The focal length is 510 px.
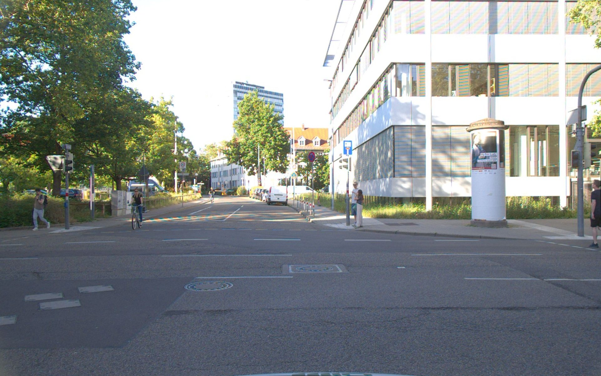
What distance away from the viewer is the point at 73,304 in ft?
22.7

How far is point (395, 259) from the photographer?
1123 centimetres

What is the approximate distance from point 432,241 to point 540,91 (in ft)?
68.7

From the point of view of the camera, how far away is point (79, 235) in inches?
745

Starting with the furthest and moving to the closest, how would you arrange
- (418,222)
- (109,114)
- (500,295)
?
(109,114) → (418,222) → (500,295)

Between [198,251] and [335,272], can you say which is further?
[198,251]

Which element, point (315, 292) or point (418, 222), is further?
point (418, 222)

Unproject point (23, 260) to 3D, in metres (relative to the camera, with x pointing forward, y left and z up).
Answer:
(11.81, 6.58, -1.67)

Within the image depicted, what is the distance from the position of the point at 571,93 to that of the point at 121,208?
29.0m

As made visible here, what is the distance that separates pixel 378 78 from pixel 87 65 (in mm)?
20783

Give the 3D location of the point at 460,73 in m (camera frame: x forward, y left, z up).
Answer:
(31.87, -9.80, 6.72)

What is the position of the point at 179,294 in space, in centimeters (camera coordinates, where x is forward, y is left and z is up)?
(744, 185, -154)

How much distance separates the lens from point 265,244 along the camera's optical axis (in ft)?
47.5

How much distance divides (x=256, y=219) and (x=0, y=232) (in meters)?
12.0

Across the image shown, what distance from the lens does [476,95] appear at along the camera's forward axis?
119 feet

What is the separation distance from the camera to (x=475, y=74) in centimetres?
3699

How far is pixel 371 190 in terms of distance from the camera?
39.4 m

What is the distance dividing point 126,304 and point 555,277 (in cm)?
709

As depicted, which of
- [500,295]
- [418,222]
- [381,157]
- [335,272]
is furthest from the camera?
[381,157]

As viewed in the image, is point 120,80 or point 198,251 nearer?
point 198,251

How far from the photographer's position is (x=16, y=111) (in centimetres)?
3294

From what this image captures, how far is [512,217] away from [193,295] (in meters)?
20.3

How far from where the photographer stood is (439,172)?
1248 inches
